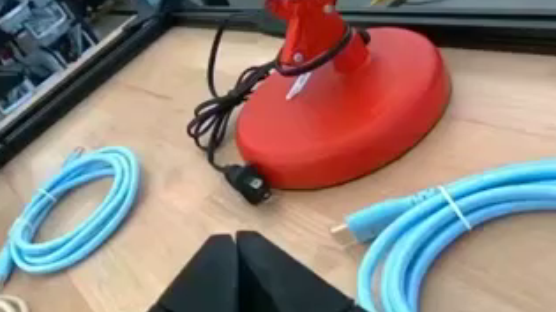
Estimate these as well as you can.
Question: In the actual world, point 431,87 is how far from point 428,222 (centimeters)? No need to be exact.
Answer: About 11 cm.

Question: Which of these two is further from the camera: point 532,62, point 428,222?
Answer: Point 532,62.

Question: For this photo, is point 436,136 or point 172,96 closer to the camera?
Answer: Point 436,136.

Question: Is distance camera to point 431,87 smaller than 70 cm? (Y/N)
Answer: Y.

